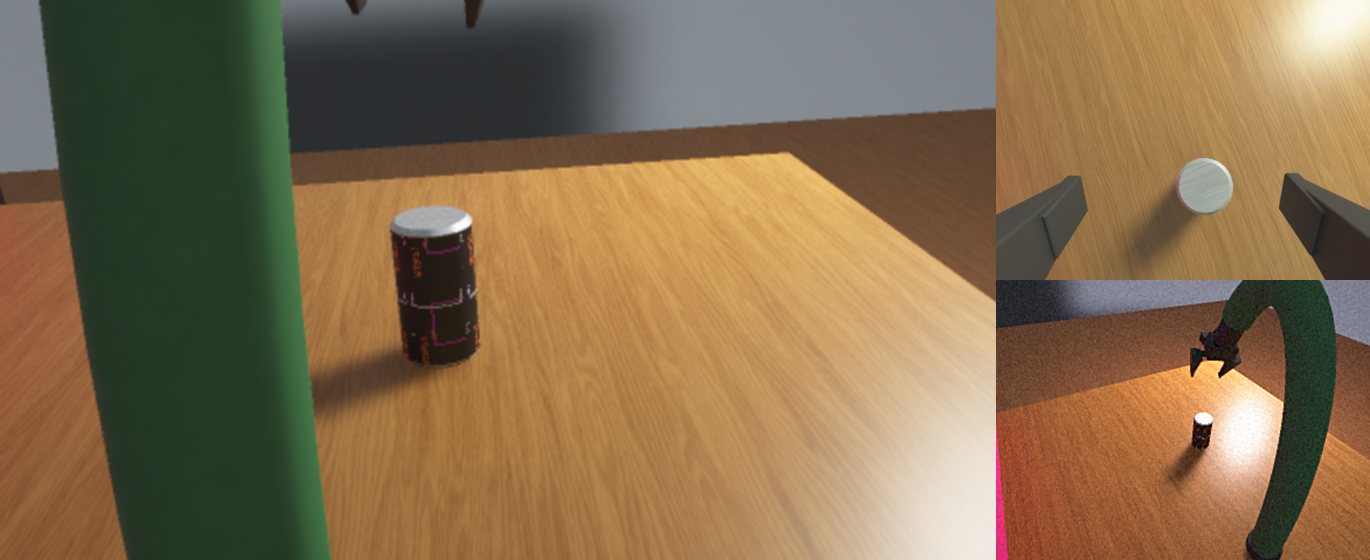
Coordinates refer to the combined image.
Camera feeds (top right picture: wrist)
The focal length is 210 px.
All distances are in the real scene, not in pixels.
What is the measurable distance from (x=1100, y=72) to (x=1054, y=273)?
14.97 inches

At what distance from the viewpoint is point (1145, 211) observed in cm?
37.3

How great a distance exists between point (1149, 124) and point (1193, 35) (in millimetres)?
180

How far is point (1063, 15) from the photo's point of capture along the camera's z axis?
42.5 cm

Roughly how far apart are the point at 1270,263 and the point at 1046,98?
19.68 inches

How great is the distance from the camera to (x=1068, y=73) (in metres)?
0.414

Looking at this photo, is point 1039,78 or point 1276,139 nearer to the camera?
point 1276,139

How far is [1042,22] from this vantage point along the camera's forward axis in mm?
430

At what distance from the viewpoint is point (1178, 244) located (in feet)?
1.186

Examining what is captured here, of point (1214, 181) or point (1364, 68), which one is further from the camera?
point (1364, 68)

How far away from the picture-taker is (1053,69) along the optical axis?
1.373 ft

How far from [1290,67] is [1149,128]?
0.264 metres

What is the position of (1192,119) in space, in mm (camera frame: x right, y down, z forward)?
(17, -36, 375)

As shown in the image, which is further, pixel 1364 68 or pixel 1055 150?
pixel 1055 150

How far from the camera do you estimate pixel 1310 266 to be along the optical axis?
333 mm

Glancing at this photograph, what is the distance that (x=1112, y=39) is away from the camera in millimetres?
408

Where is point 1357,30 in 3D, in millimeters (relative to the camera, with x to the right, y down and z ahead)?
(290, -182, 353)
